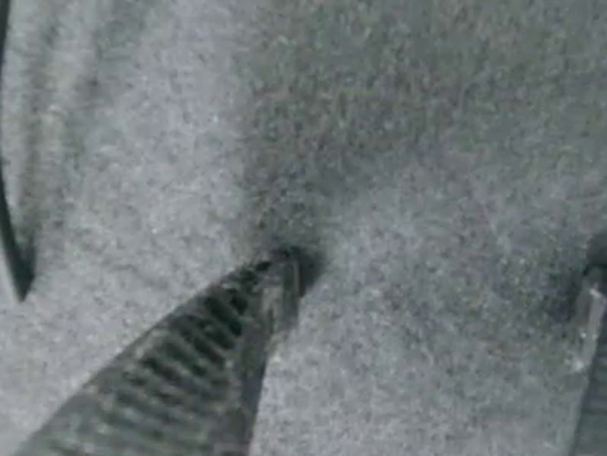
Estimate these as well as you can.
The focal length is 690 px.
The z-distance from the camera to the point at [118, 374] is nine centimetres.
The point at [119, 417] and the point at [490, 0] sit about seven centimetres from each other.
The point at [119, 417] has a depth from the camera of eight centimetres.
The actual distance between the point at [8, 168] and the point at [118, 374] is close to four centimetres.
Of the point at [490, 0] and the point at [424, 420], the more distant from the viewpoint is the point at [424, 420].
The distance between the lens and the point at [293, 191] is eleven centimetres.
